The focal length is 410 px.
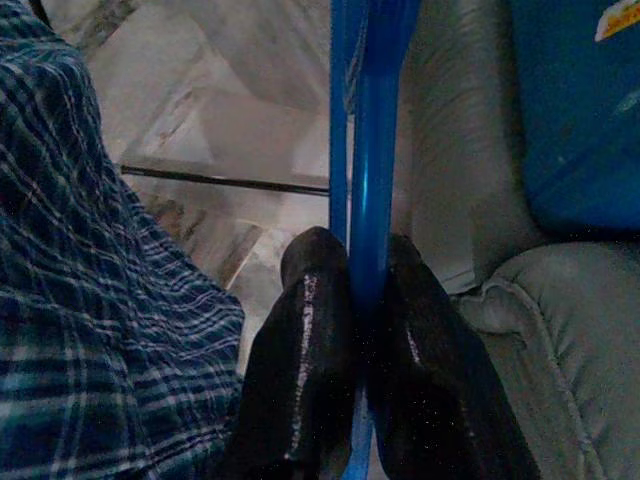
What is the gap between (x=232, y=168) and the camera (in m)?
0.93

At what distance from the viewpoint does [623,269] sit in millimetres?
350

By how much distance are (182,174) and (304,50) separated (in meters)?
0.46

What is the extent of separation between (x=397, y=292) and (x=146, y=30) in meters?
1.20

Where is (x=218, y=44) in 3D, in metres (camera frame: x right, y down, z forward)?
(-0.263, -0.488, 1.036)

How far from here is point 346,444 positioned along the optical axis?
6.6cm

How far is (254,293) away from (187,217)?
8.90 inches

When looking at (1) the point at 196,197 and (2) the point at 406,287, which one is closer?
(2) the point at 406,287

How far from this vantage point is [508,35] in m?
0.56

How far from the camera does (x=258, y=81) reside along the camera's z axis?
1.01 m

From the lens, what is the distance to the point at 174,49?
40.27 inches

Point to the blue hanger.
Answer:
(372, 180)

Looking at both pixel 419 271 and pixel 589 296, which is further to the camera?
pixel 589 296

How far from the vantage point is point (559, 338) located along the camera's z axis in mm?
337

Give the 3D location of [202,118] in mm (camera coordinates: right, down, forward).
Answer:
(-283, -277, 966)

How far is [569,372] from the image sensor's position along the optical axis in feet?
1.06

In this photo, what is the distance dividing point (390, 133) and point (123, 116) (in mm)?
1041

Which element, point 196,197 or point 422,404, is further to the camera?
point 196,197
